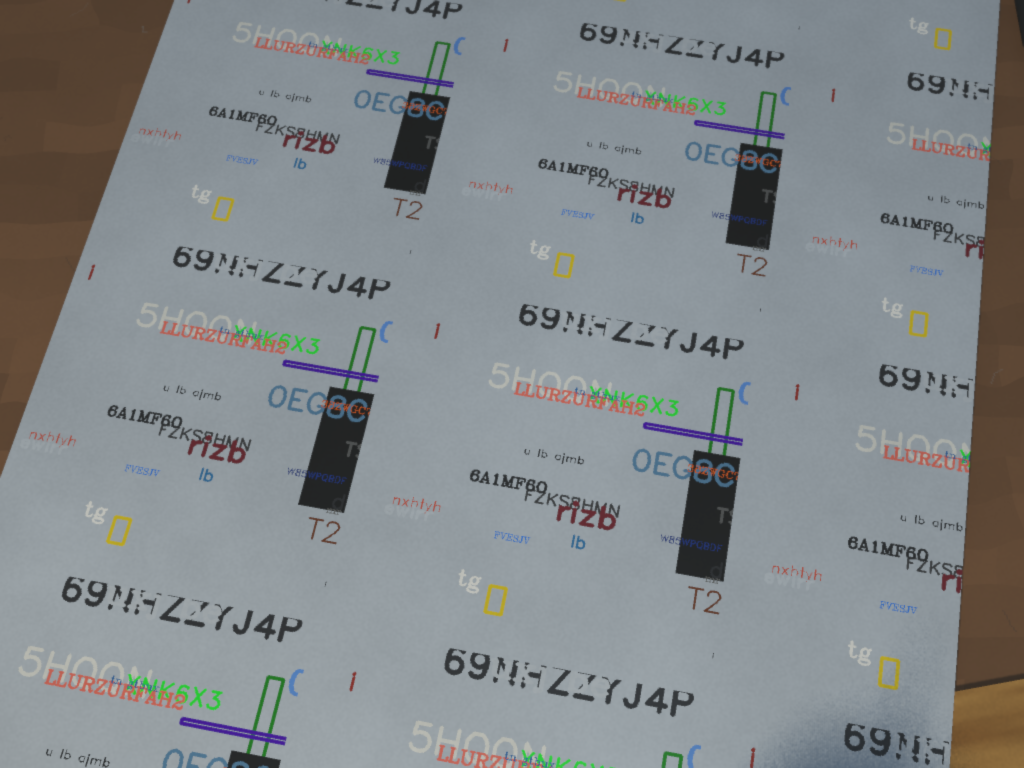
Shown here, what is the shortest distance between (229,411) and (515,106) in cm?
10.5

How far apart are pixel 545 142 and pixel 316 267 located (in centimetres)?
6.5

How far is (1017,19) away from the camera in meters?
0.383

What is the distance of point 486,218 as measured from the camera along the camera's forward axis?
1.171 feet

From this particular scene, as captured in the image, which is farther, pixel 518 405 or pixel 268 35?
pixel 268 35

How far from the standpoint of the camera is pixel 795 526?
32.3 cm

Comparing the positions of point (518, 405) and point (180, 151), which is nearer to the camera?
point (518, 405)

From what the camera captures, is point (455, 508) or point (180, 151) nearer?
point (455, 508)

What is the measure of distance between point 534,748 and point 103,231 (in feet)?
0.524

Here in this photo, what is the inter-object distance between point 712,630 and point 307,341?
0.113 metres

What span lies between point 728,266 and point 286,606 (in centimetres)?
12.9

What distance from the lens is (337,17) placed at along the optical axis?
0.383 metres

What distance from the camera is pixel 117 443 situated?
1.090ft

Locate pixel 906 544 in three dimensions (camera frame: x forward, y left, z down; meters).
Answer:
(0.321, -0.085, 0.035)

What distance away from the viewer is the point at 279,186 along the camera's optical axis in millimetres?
361

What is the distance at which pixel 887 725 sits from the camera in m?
0.305

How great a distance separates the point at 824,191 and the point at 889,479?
7.5 cm

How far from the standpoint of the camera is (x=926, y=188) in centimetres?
36.0

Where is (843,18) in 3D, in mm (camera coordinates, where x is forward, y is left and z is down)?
(382, -85, -94)

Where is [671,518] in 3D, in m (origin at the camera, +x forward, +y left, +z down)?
(0.324, -0.035, 0.029)

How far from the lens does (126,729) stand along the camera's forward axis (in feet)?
1.001
